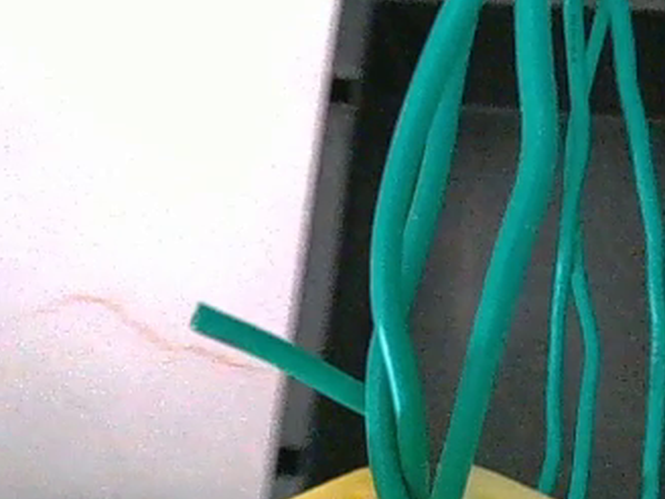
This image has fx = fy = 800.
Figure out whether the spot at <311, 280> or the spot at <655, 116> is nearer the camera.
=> spot at <311, 280>
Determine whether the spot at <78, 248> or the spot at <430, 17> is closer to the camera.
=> spot at <430, 17>
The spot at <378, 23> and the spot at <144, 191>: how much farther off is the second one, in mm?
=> 91
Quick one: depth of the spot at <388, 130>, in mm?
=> 215
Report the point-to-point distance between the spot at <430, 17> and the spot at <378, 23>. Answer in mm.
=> 14
